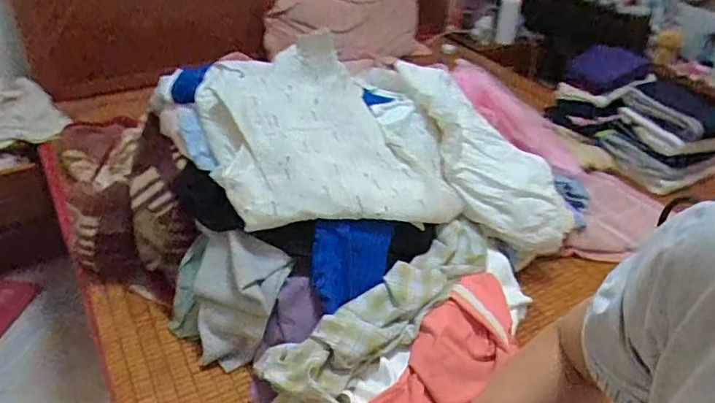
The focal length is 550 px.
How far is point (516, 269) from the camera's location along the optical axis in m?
1.259

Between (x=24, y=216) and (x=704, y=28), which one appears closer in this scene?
(x=24, y=216)

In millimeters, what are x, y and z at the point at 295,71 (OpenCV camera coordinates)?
(-128, -265, 1120)

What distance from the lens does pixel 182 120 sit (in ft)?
3.723

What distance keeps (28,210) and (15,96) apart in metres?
0.417

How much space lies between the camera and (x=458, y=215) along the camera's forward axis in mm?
1174

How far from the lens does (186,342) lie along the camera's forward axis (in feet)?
3.597

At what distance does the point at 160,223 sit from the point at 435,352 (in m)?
0.620

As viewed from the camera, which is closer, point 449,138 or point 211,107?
point 211,107

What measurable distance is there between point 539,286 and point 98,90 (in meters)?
1.741

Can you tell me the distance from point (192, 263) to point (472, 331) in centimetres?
56.5

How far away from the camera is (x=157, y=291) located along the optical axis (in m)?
1.195

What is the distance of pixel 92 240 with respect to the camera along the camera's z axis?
1198 millimetres

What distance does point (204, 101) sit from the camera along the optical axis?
3.672ft

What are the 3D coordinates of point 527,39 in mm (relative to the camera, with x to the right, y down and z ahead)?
(816, -777, 2632)

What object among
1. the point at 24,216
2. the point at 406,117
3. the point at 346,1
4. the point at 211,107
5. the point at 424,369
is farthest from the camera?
the point at 346,1

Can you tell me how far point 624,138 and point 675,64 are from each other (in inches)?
27.27

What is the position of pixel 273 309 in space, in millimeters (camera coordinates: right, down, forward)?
(-157, 202, 1021)

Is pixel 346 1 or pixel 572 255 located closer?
pixel 572 255

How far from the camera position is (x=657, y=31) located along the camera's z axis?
2158 mm

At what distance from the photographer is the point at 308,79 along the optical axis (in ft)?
3.685

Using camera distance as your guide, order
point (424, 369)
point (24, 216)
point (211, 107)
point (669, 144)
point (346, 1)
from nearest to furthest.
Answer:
point (424, 369), point (211, 107), point (669, 144), point (24, 216), point (346, 1)

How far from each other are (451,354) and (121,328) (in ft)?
2.212
